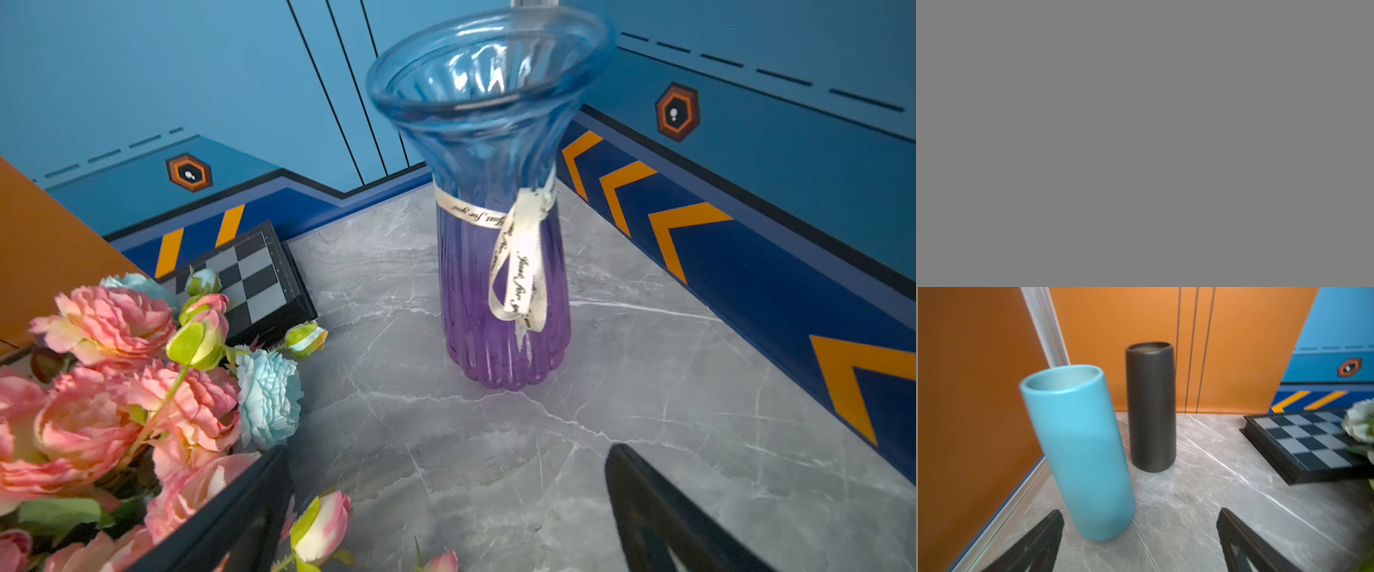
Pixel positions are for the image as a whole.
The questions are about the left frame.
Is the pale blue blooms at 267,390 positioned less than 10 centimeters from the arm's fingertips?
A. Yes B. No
B

